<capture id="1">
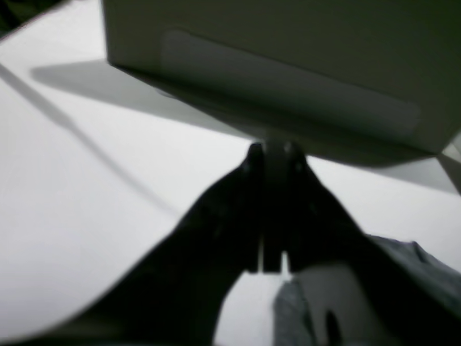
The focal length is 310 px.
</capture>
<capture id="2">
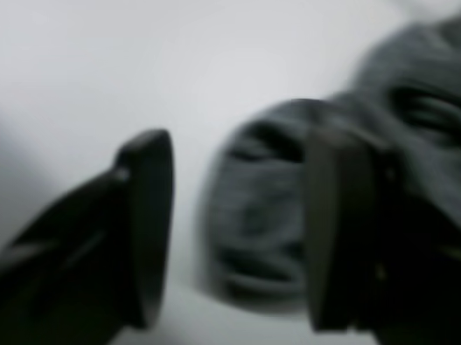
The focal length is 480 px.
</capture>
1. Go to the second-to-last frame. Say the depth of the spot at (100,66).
Approx. 633 mm
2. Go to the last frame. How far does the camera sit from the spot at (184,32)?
Approx. 263 mm
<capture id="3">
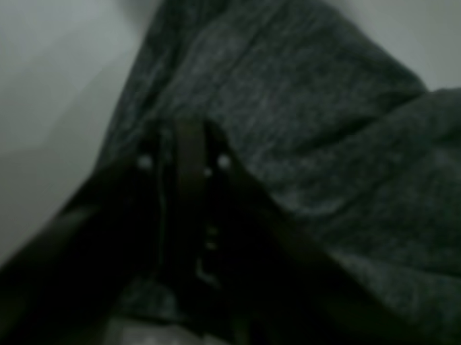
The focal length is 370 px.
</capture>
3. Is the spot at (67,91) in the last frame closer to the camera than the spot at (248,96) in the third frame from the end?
Yes
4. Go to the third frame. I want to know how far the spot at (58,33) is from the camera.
Approx. 126 mm
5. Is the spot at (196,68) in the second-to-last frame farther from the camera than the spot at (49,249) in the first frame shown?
No
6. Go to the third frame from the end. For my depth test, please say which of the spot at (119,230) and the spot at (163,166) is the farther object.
The spot at (163,166)
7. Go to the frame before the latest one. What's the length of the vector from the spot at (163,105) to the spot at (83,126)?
Approx. 40 mm
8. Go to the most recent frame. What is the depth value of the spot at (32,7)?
Approx. 123 mm
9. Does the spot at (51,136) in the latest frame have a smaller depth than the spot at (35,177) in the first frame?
Yes
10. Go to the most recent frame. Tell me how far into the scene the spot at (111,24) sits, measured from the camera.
Approx. 135 mm
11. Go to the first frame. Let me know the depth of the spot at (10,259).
Approx. 327 mm
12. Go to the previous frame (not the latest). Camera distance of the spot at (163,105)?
Approx. 243 mm
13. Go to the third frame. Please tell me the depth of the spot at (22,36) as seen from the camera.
Approx. 121 mm
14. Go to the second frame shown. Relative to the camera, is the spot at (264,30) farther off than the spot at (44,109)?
Yes
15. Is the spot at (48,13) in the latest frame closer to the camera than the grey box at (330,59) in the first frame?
Yes
